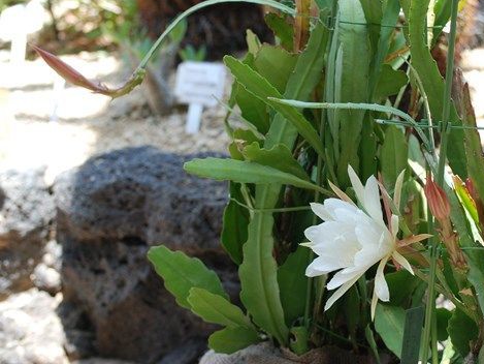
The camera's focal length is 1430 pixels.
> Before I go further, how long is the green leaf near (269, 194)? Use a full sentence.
Tip to tip, the green leaf near (269, 194) measures about 0.37 meters.
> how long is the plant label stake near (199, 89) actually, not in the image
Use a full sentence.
Judging from the image, the plant label stake near (199, 89) is about 0.17 meters long.
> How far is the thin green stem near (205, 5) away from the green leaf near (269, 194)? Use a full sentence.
The distance from the thin green stem near (205, 5) to the green leaf near (269, 194) is 0.25 meters.
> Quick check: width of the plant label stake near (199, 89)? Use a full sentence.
The estimated width of the plant label stake near (199, 89) is 0.11 meters.
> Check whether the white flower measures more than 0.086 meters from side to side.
yes
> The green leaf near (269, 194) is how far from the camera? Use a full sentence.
The distance from the camera to the green leaf near (269, 194) is 1.74 meters.
